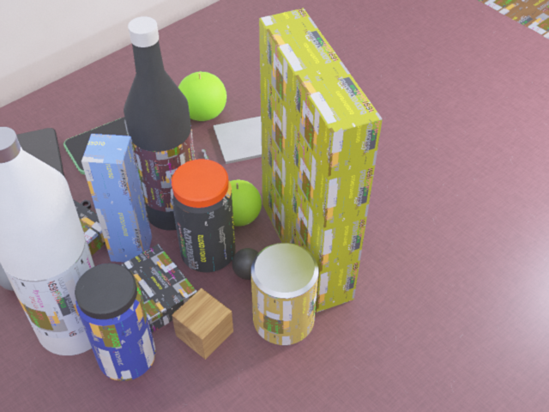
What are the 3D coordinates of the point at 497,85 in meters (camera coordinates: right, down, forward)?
(0.358, -0.194, 1.153)

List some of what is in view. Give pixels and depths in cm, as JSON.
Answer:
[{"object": "jar", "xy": [203, 215], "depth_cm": 82.2}, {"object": "ball", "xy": [244, 263], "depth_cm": 88.1}]

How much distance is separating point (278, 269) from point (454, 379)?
0.242 metres

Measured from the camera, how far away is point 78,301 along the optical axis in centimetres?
71.6

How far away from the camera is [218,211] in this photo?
32.58 inches

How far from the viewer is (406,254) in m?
0.935

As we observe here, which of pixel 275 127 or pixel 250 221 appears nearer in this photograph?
pixel 275 127

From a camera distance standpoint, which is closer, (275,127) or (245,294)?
(275,127)

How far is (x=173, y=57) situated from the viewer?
1.198m

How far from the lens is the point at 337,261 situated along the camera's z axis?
80.9 centimetres

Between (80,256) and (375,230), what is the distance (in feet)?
1.318

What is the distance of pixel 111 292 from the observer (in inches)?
28.43

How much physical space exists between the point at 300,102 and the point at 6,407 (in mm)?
469

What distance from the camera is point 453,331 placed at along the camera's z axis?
0.861m

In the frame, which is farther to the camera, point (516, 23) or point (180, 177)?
point (516, 23)

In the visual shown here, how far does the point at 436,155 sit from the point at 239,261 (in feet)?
1.167

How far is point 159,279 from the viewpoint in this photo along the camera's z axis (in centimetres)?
87.3

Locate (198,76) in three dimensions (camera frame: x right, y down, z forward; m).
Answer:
(-0.112, -0.191, 1.059)
